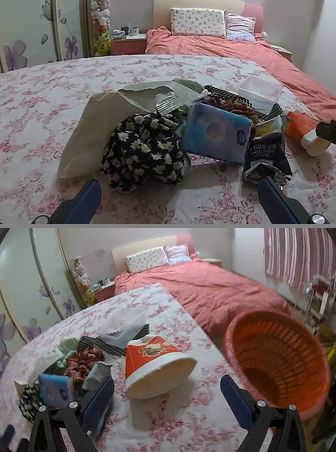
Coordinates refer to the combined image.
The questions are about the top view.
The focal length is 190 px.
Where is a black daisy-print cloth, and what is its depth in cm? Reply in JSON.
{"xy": [144, 153], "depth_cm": 14.4}
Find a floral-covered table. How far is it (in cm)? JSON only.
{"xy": [27, 143], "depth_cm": 20.5}
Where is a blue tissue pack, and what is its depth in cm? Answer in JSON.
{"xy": [215, 134], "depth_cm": 19.3}
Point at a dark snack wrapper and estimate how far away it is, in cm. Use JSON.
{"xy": [266, 156], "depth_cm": 20.0}
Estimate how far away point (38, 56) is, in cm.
109.0
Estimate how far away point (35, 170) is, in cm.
17.4
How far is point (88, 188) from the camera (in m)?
0.093
